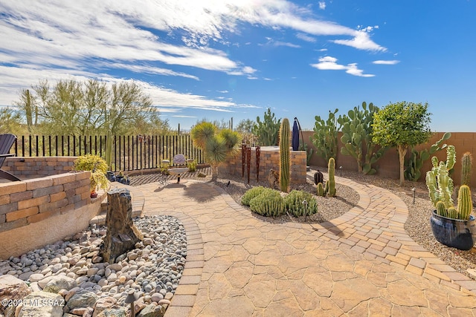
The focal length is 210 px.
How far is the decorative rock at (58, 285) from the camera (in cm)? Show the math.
Edges: (43, 288), (76, 282)
Physical size ≈ 33.7 cm
Size in pixels = √((76 − 43)² + (288 − 282)²) = 34 px
Distance from the camera = focal length × physical size / size in pixels = 210 × 33.7 / 34 = 208.1 cm
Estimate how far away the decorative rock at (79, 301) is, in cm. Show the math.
Edges: (66, 302), (98, 297)
Physical size ≈ 29.3 cm
Size in pixels = √((98 − 66)² + (302 − 297)²) = 32 px
Distance from the camera = focal length × physical size / size in pixels = 210 × 29.3 / 32 = 192.3 cm
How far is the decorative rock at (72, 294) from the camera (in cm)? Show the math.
Edges: (65, 300), (79, 287)
Physical size ≈ 18.5 cm
Size in pixels = √((79 − 65)² + (300 − 287)²) = 19 px
Distance from the camera = focal length × physical size / size in pixels = 210 × 18.5 / 19 = 204.5 cm
